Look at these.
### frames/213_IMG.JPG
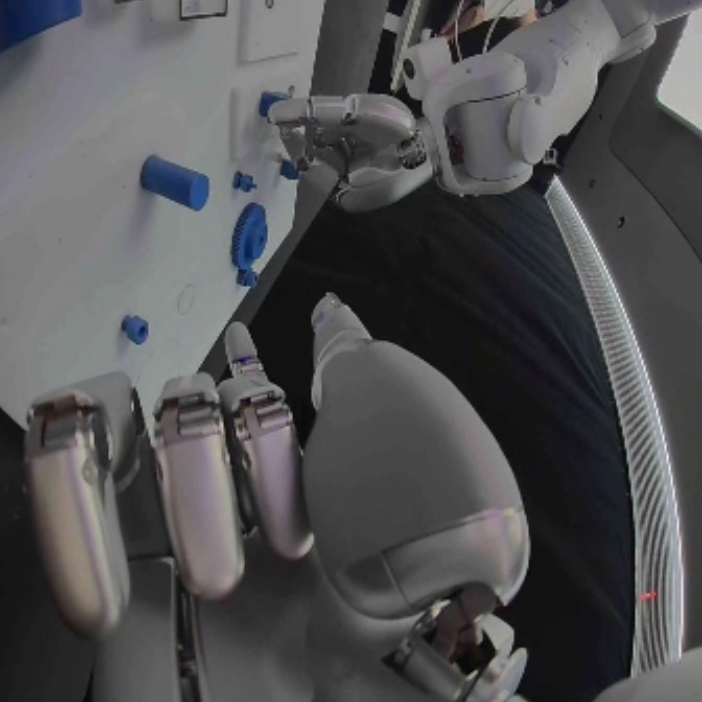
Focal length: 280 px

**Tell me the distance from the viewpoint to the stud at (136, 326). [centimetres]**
13.3 centimetres.

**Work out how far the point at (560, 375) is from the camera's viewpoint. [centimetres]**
103.4 centimetres.

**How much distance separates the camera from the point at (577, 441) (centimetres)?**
88.3 centimetres.

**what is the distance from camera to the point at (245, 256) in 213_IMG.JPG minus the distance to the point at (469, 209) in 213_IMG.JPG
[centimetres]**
-124.1 centimetres.

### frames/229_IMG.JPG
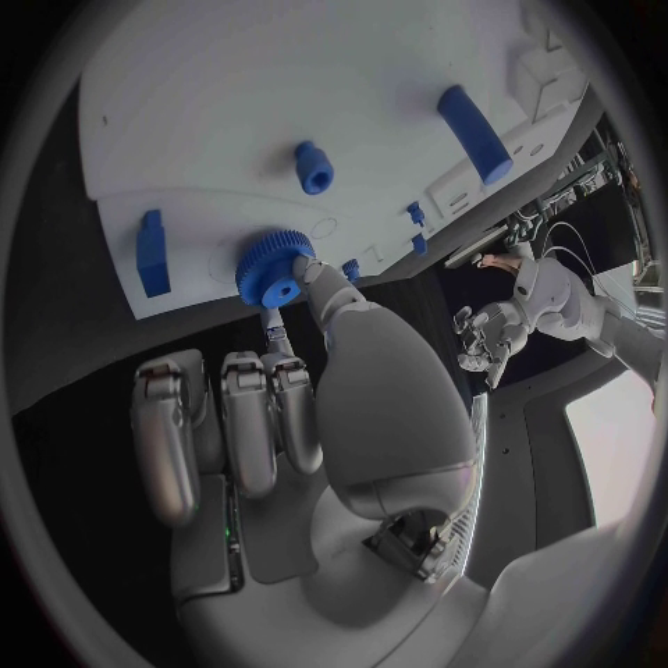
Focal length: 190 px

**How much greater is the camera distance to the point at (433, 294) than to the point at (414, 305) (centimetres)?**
70.8 centimetres.

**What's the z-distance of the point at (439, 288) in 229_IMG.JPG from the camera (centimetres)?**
234.4 centimetres.

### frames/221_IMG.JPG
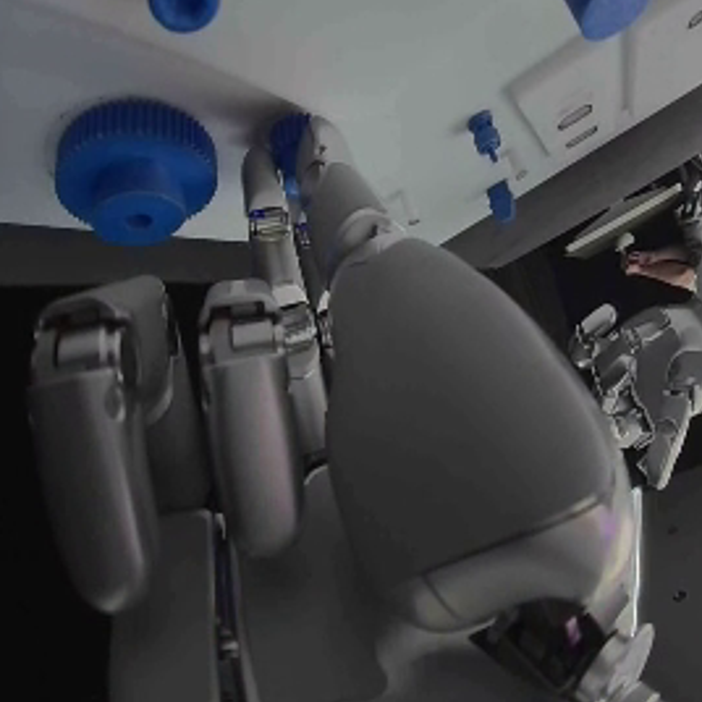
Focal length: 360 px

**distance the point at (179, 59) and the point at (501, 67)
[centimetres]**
12.7 centimetres.

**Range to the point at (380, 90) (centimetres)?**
11.5 centimetres.

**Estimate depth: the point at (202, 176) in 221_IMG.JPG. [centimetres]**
12.0 centimetres.

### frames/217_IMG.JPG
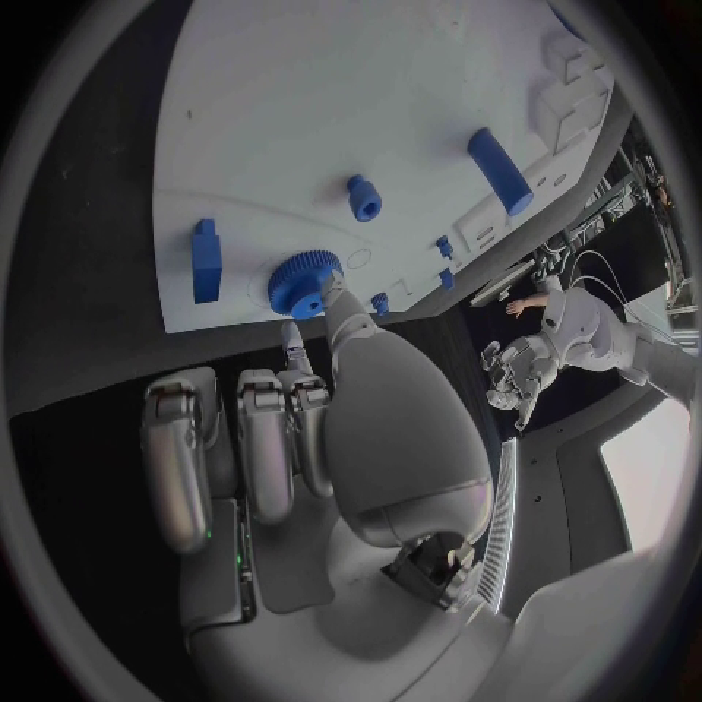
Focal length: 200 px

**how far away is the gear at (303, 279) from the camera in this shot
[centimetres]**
12.5 centimetres.

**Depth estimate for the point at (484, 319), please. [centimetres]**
222.0 centimetres.

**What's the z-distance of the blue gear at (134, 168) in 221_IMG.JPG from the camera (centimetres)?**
9.9 centimetres.

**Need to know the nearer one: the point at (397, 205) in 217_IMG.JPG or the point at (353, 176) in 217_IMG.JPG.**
The point at (353, 176) in 217_IMG.JPG.

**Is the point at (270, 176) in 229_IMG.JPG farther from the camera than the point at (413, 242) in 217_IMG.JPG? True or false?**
False.

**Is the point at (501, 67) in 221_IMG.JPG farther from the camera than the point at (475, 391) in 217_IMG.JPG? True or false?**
False.

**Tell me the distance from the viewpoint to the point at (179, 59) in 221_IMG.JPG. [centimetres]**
7.9 centimetres.

